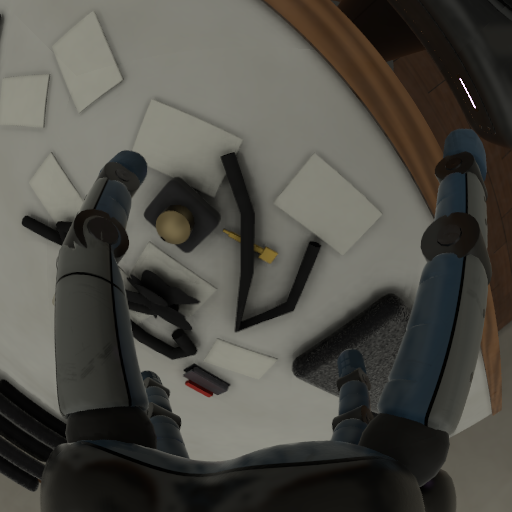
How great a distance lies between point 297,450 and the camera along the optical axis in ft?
0.092

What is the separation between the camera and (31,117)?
0.745ft

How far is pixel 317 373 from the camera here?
37.5 centimetres

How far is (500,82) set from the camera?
11.4cm

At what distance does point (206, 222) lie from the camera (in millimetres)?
265

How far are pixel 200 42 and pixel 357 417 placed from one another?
324 millimetres

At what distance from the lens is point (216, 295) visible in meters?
0.359

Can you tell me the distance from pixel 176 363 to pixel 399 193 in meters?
0.451

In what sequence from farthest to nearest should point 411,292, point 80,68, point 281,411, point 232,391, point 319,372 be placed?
point 281,411 → point 232,391 → point 319,372 → point 411,292 → point 80,68

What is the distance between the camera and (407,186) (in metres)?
0.268

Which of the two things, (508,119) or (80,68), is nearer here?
(508,119)

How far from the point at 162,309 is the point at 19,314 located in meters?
0.431

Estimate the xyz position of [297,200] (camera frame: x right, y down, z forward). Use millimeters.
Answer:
(45, -60, 283)

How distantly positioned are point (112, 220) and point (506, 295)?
218.5 cm

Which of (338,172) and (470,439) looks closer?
(338,172)

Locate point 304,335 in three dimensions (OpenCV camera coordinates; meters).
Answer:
(0.075, 0.123, 0.394)

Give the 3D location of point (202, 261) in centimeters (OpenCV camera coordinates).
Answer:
(-6.8, 0.7, 33.2)

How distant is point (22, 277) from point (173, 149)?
0.407 m

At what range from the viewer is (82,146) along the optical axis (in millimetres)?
256

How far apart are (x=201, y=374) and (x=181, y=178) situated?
1.121 ft

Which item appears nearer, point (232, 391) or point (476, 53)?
point (476, 53)

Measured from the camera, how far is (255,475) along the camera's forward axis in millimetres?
24

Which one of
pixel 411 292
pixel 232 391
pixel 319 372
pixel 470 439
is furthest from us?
pixel 470 439
